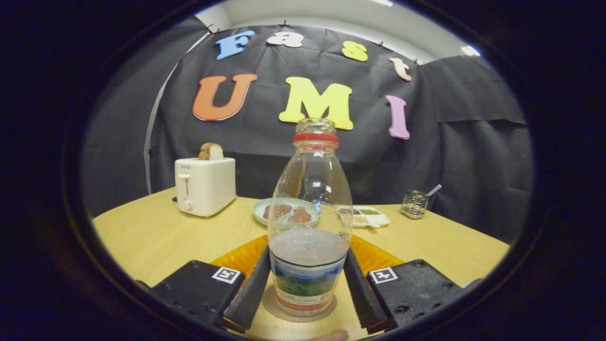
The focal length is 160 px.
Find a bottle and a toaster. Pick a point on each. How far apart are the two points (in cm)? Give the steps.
Bottle: pixel (310, 219), depth ~ 8.6 cm
Toaster: pixel (205, 176), depth ~ 31.4 cm
Offset in the image plane ~ 24.8 cm
Depth offset = 31.4 - 8.6 = 22.8 cm
Total distance = sqrt(offset in the image plane**2 + depth offset**2) = sqrt(24.8**2 + 22.8**2) = 33.7 cm
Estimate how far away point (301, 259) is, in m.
0.081
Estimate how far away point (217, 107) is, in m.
0.552
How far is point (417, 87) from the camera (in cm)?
76.5
